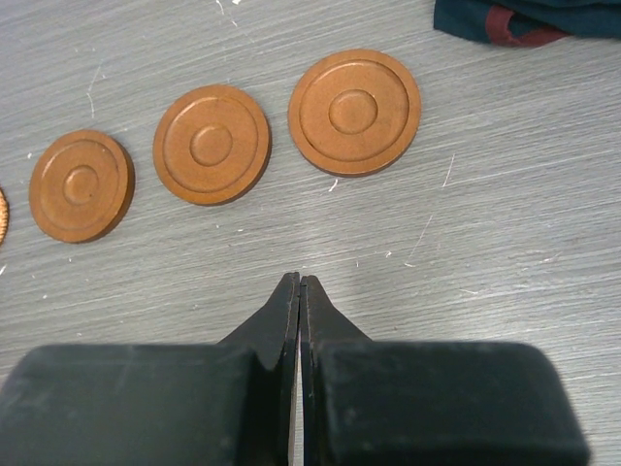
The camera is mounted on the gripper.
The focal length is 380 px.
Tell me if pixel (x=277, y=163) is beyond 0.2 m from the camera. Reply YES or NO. YES
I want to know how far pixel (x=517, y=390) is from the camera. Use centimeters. 3.2 cm
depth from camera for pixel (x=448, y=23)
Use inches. 12.2 in
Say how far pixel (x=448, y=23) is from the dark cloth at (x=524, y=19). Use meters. 0.055 m
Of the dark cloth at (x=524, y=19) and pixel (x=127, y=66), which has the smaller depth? the dark cloth at (x=524, y=19)
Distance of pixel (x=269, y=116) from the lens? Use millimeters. 339 mm
